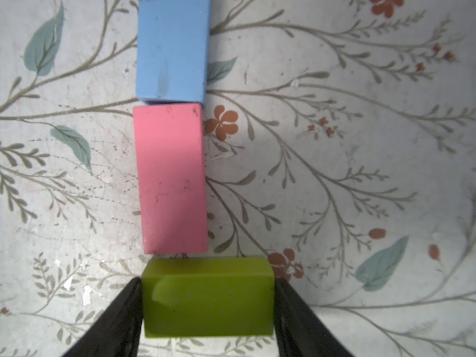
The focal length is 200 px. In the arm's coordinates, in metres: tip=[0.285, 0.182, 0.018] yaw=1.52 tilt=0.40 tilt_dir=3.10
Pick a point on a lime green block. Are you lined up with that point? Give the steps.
Lime green block: pixel (207, 299)
Where the gripper would land: (211, 289)
Offset right in the image ≈ -0.002 m
Offset up in the image ≈ -0.001 m
Image right, in the arm's axes = (cos(yaw), sin(yaw)) = (cos(1.52), sin(1.52)) = (0.051, 0.999)
Image up, in the arm's axes = (-sin(yaw), cos(yaw)) = (-0.999, 0.051)
Move = offset right · image right + offset up · image up = -0.002 · (0.051, 0.999) + (-0.001) · (-0.999, 0.051) = (0.001, -0.002) m
Goal = tip + move = (0.285, 0.182) + (0.001, -0.002) = (0.286, 0.180) m
Distance to move = √(0.001² + (-0.002)²) = 0.002 m
Lined up (within 0.02 m)? 0.002 < 0.02, so yes
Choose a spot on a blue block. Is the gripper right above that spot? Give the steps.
Blue block: pixel (171, 52)
Where the gripper would land: (211, 289)
Offset right in the image ≈ -0.017 m
Offset up in the image ≈ 0.097 m
Image right, in the arm's axes = (cos(yaw), sin(yaw)) = (cos(1.52), sin(1.52)) = (0.051, 0.999)
Image up, in the arm's axes = (-sin(yaw), cos(yaw)) = (-0.999, 0.051)
Move = offset right · image right + offset up · image up = -0.017 · (0.051, 0.999) + 0.097 · (-0.999, 0.051) = (-0.098, -0.012) m
Goal = tip + move = (0.285, 0.182) + (-0.098, -0.012) = (0.187, 0.170) m
Distance to move = √((-0.098)² + (-0.012)²) = 0.099 m
Lined up (within 0.02 m)? 0.099 ≥ 0.02, so no
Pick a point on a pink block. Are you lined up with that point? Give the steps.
Pink block: pixel (171, 179)
Where the gripper would land: (211, 289)
Offset right in the image ≈ -0.018 m
Offset up in the image ≈ 0.049 m
Image right, in the arm's axes = (cos(yaw), sin(yaw)) = (cos(1.52), sin(1.52)) = (0.051, 0.999)
Image up, in the arm's axes = (-sin(yaw), cos(yaw)) = (-0.999, 0.051)
Move = offset right · image right + offset up · image up = -0.018 · (0.051, 0.999) + 0.049 · (-0.999, 0.051) = (-0.050, -0.015) m
Goal = tip + move = (0.285, 0.182) + (-0.050, -0.015) = (0.235, 0.167) m
Distance to move = √((-0.050)² + (-0.015)²) = 0.052 m
Lined up (within 0.02 m)? 0.052 ≥ 0.02, so no
